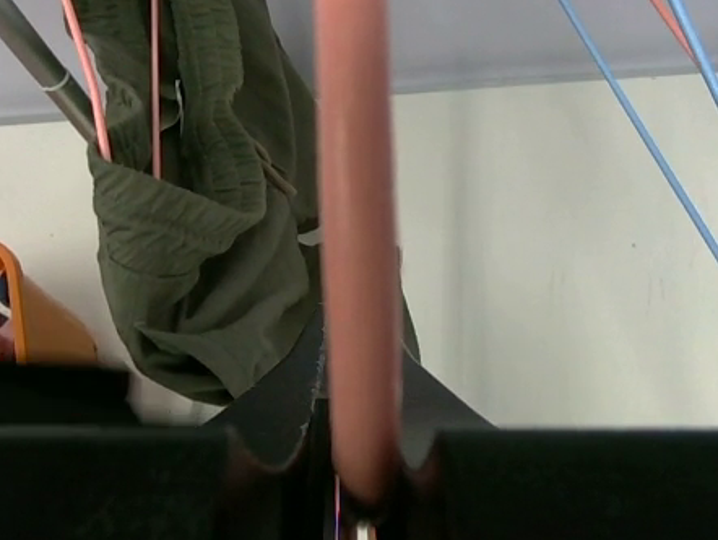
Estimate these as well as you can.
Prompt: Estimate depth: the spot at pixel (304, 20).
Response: 709 mm.

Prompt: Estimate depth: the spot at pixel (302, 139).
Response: 600 mm.

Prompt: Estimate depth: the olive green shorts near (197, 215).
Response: 335 mm.

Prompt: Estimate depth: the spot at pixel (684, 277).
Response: 594 mm.

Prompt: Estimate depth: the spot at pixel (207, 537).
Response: 40 mm.

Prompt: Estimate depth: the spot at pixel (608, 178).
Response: 659 mm.

